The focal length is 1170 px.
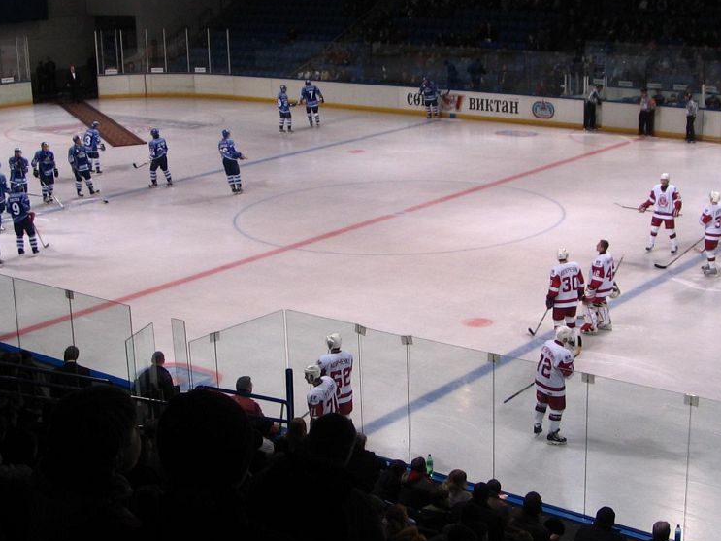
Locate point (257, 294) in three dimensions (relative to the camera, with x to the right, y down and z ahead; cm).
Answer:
(-129, 30, 1487)

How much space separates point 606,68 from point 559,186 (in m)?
6.77

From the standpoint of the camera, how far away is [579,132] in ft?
87.2

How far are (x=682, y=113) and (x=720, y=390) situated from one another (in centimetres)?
1514

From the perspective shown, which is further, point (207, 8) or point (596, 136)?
point (207, 8)

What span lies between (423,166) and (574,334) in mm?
11039

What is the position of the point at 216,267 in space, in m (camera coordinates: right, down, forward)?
(-1.97, -0.04, 16.20)

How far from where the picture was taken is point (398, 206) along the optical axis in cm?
1969

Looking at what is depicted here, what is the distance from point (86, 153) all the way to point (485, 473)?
1338cm

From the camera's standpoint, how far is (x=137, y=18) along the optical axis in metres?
35.1

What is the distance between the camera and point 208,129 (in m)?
28.0

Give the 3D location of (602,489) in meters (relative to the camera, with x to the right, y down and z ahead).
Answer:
(1.80, 1.63, 8.71)

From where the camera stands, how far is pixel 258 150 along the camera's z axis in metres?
25.3

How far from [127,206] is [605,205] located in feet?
26.7

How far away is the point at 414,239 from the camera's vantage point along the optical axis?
17491 millimetres

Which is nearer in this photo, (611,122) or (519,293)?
(519,293)

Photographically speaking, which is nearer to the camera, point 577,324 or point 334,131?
point 577,324

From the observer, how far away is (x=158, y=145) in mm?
21263

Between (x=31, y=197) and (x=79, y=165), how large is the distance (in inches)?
47.9

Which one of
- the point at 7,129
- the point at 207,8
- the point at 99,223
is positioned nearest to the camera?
the point at 99,223

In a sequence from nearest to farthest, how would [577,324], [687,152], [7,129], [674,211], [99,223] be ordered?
1. [577,324]
2. [674,211]
3. [99,223]
4. [687,152]
5. [7,129]

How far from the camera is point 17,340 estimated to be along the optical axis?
11.6m

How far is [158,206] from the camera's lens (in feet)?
66.5
